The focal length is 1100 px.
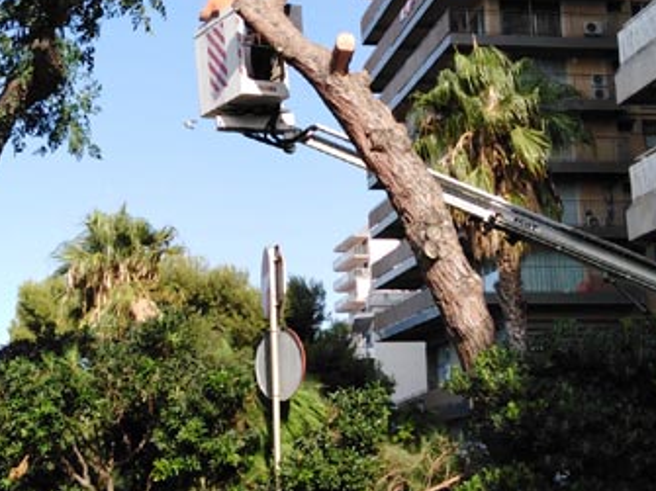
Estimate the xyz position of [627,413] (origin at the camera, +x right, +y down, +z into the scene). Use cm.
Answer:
(254, 143, 951)

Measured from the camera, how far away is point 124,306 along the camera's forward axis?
77.1ft

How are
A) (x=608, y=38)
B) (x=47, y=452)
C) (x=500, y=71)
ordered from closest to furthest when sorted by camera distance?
(x=47, y=452)
(x=500, y=71)
(x=608, y=38)

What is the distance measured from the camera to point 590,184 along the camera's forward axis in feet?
144

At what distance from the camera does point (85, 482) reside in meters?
9.56

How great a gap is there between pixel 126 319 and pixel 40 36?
2939mm

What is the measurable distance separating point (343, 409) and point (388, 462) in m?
0.90

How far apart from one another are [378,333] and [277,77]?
4043cm

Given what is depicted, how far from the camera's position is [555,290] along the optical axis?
40.4 metres

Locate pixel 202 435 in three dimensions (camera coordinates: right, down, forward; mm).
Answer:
(-1075, 1617, 9337)

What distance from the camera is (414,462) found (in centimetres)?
1065

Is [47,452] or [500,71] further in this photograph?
[500,71]

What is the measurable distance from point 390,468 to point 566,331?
82.9 inches

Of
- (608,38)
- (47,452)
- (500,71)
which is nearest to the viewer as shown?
(47,452)

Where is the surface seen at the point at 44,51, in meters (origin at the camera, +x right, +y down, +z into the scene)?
(-2.73, -1.86, 10.33)

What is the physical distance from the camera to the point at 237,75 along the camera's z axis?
37.3 feet

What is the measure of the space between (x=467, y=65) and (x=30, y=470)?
15000 mm

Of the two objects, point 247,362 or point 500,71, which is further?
point 500,71

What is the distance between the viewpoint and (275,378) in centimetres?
893

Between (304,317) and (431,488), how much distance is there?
55.2 ft

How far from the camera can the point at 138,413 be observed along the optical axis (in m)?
9.68

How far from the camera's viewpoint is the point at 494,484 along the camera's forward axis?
9.73 metres
